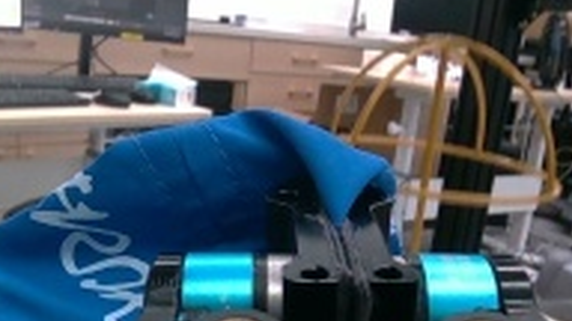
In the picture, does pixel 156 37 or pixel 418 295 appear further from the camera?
pixel 156 37

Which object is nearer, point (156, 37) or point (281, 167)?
point (281, 167)

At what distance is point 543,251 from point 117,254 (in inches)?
119.14

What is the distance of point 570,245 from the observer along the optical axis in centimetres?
310.1

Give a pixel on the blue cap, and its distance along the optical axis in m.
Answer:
(108, 251), 0.149 m

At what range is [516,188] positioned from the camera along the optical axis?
2633 millimetres

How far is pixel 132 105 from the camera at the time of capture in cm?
166.3

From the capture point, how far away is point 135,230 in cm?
14.8

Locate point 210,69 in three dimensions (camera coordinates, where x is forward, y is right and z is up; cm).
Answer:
(280.3, -33.1, 38.8)

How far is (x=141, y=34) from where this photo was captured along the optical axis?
6.177 feet

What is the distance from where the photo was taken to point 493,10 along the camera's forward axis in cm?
134.6

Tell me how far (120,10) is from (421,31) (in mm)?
1677

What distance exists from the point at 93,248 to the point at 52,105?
1.444 metres

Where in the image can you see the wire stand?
(433,141)

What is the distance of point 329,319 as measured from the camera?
86 millimetres

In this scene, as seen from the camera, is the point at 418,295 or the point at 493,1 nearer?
the point at 418,295

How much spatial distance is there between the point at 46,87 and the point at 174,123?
0.357 metres

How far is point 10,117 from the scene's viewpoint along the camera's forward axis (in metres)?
1.335

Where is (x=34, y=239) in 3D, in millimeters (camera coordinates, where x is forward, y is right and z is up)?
(153, -61, -19)
